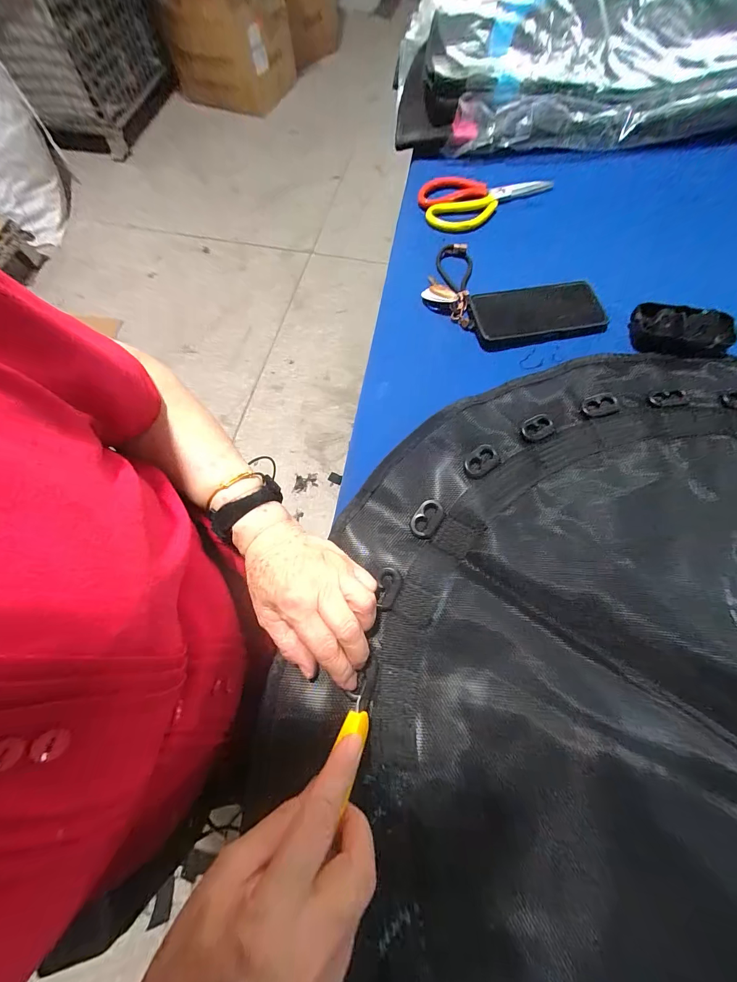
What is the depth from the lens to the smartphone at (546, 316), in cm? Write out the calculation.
Edges: (473, 322), (601, 305)
Actual span across the line of sight ~ 16.4 cm
Apparent span = sqrt((601 - 473)**2 + (322 - 305)**2) = 129 px
Focal length ~ 340 px
Distance from the camera = focal length * actual span / apparent span = 340 * 16.4 / 129 = 43.2 cm
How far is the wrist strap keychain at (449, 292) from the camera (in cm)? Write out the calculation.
Edges: (462, 244), (462, 328)
Actual span across the line of sight ~ 11.3 cm
Apparent span = 328 - 244 = 84 px
Distance from the camera = focal length * actual span / apparent span = 340 * 11.3 / 84 = 45.7 cm
